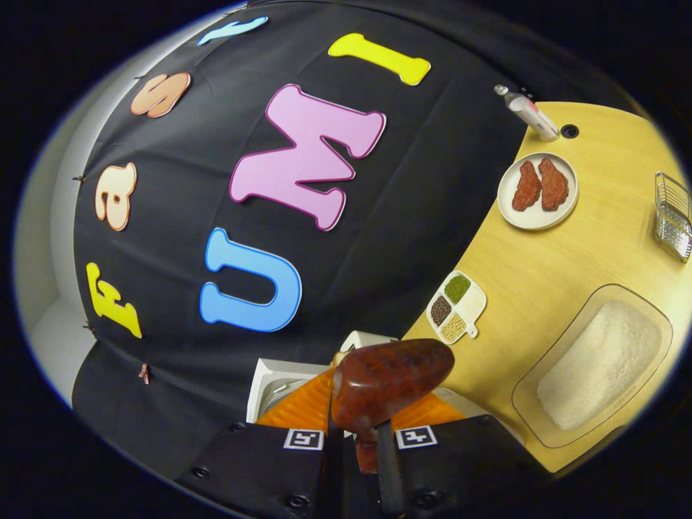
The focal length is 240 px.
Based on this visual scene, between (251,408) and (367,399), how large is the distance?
28.6 cm

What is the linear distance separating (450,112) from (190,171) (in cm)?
72.7

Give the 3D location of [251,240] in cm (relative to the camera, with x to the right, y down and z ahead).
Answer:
(-23.8, -5.6, 54.6)

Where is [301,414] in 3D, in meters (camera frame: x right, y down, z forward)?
(-0.020, 0.076, 0.078)

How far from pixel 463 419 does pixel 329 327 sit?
2.023ft

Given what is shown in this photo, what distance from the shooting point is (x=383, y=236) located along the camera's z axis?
591 millimetres

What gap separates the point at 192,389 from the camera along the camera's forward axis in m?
0.549

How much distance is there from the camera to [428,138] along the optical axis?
50.0 centimetres

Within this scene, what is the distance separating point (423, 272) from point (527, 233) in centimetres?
32.8

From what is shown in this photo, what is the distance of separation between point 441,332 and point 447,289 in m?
0.128

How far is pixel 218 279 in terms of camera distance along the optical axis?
1.786 ft

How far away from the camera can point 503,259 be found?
41.4cm

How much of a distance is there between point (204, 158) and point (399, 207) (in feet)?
1.772

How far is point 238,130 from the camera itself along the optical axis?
17.68 inches

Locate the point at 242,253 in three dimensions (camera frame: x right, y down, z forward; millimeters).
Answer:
(-264, -19, 544)

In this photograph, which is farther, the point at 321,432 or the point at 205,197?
the point at 205,197

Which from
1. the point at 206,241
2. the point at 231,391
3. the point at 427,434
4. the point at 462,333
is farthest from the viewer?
the point at 231,391

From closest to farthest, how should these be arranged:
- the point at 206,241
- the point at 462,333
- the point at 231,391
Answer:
the point at 462,333 < the point at 206,241 < the point at 231,391

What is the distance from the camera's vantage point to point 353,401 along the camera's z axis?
2.57 inches

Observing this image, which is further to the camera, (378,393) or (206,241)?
(206,241)

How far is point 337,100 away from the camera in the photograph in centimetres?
44.7

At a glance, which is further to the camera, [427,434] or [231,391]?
[231,391]

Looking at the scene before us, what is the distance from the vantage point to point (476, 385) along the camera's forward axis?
33.9 centimetres
